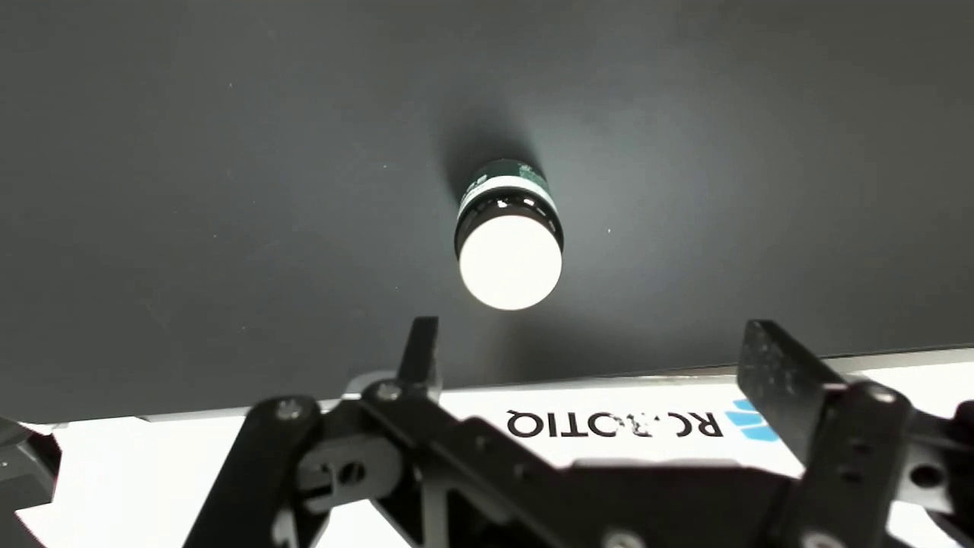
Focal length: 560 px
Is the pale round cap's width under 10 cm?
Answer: Yes.
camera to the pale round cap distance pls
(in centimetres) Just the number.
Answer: 29.0
